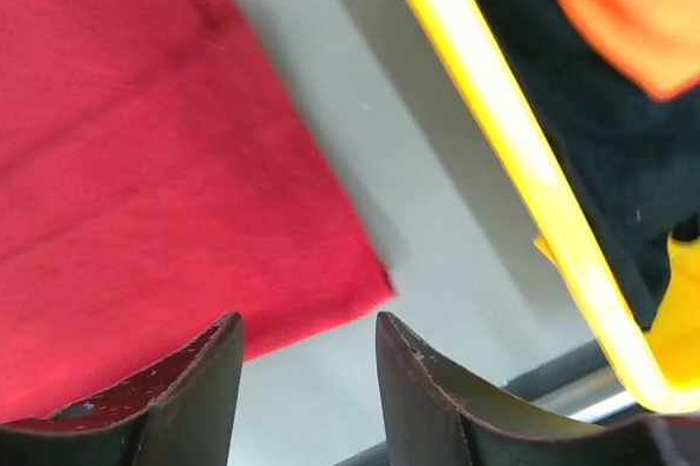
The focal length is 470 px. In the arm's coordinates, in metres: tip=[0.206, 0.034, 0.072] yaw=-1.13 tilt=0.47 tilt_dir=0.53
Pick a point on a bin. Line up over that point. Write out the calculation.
Bin: at (493, 111)
Where the gripper would land: (315, 250)
Error right in the picture ~ 0.049 m
Error up in the picture ~ 0.066 m
Picture right, in the arm's axes = (cos(yaw), sin(yaw)) = (cos(-1.13), sin(-1.13)) = (0.427, -0.904)
Picture up, in the arm's axes = (-sin(yaw), cos(yaw)) = (0.904, 0.427)
Move = error right * picture right + error up * picture up = 0.049 * (0.427, -0.904) + 0.066 * (0.904, 0.427) = (0.081, -0.016) m
Goal = tip + move = (0.206, 0.034) + (0.081, -0.016) = (0.287, 0.018) m
Distance to move = sqrt(0.081**2 + (-0.016)**2) = 0.083 m
Lined up already (within 0.02 m)? 0.083 >= 0.02, so no
